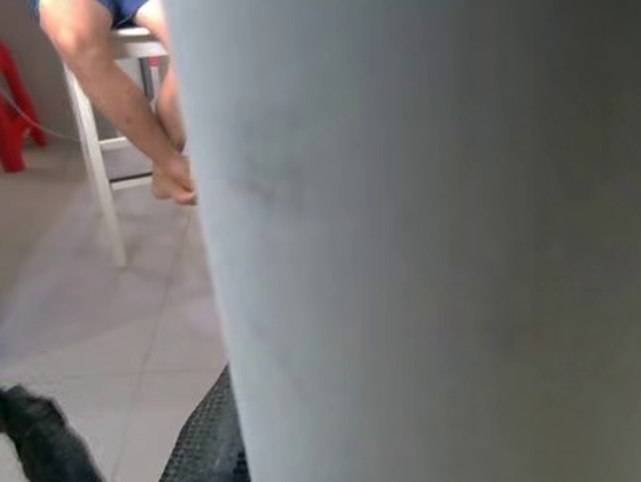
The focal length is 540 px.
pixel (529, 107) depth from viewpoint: 3.9 centimetres.
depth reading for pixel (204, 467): 6.4 centimetres.
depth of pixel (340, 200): 4.6 centimetres.
